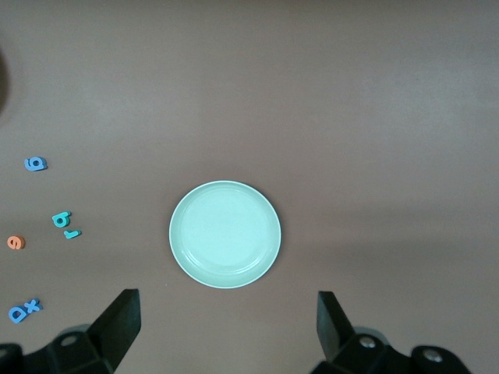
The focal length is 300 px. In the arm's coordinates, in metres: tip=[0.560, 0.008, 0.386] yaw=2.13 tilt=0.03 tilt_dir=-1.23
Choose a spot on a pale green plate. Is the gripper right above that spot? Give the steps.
Pale green plate: at (226, 235)
Where the gripper would land: (248, 198)
Error right in the picture: about -0.041 m
Error up in the picture: about -0.070 m
Picture right, in the arm's axes = (cos(yaw), sin(yaw)) = (cos(2.13), sin(2.13)) = (-0.531, 0.848)
Picture up, in the arm's axes = (-sin(yaw), cos(yaw)) = (-0.848, -0.531)
Move = error right * picture right + error up * picture up = -0.041 * (-0.531, 0.848) + (-0.070) * (-0.848, -0.531) = (0.081, 0.002) m
New position = tip + move = (0.560, 0.008) + (0.081, 0.002) = (0.641, 0.010) m
Length of the move = sqrt(0.081^2 + 0.002^2) = 0.081 m
Lined up (within 0.02 m)? 0.081 >= 0.02, so no
